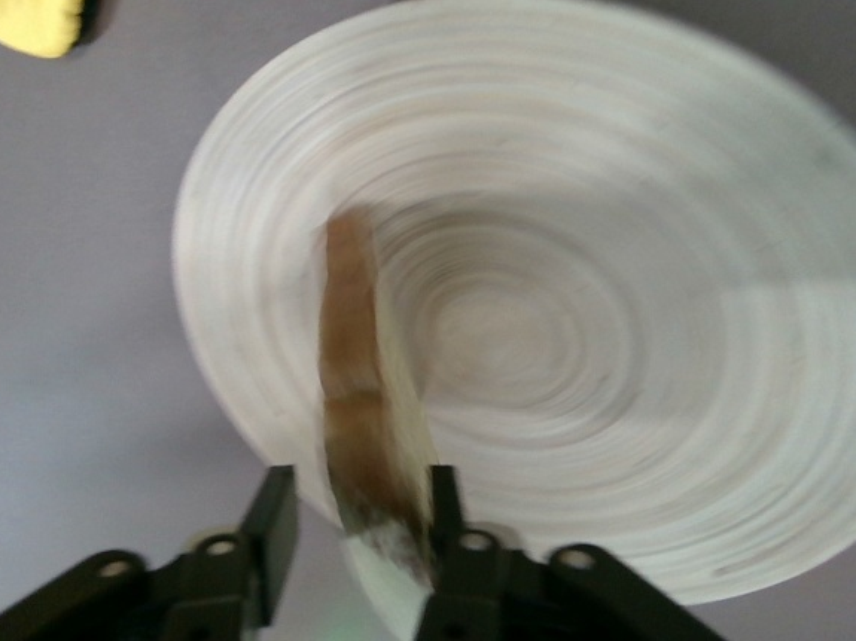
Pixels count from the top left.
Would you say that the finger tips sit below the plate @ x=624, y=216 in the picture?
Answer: Yes.
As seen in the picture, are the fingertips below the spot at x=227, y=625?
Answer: No.
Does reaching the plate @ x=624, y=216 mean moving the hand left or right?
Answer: Right.
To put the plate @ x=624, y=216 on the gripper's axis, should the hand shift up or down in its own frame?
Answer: Up.
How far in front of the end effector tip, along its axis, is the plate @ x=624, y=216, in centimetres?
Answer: 5 cm.
